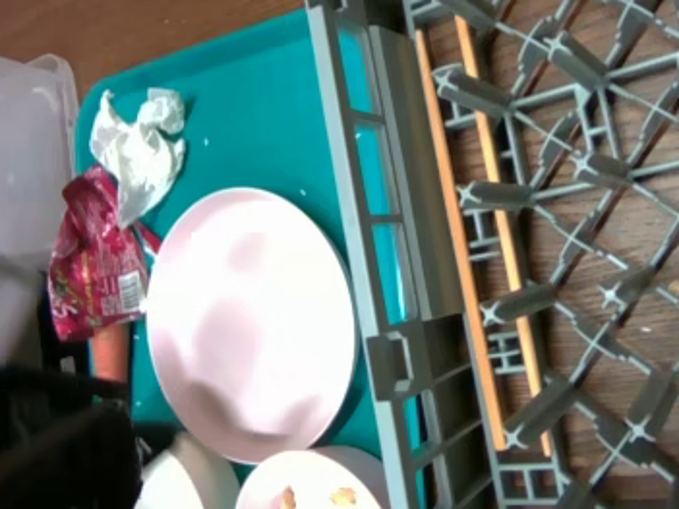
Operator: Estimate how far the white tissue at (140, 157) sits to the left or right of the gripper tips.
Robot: 220mm left
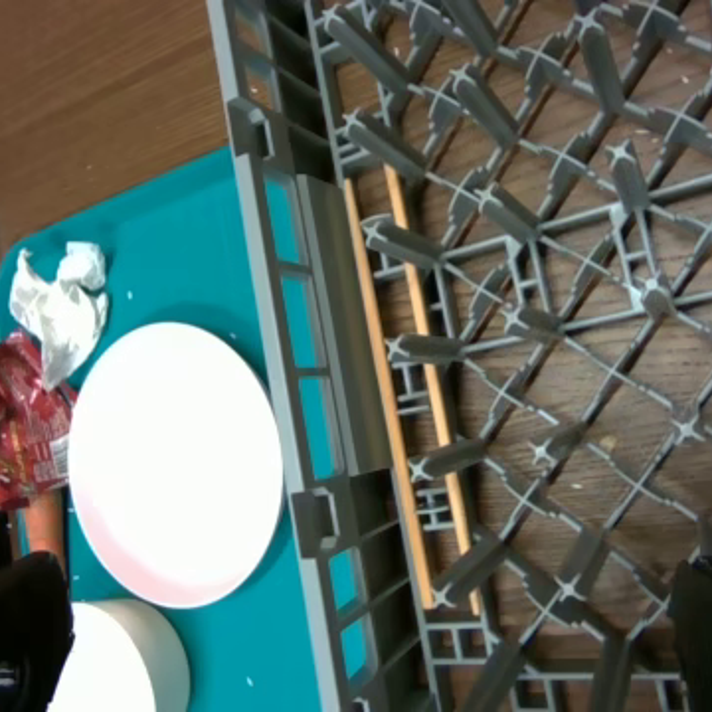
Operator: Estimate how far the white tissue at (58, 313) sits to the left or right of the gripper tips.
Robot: 229mm left
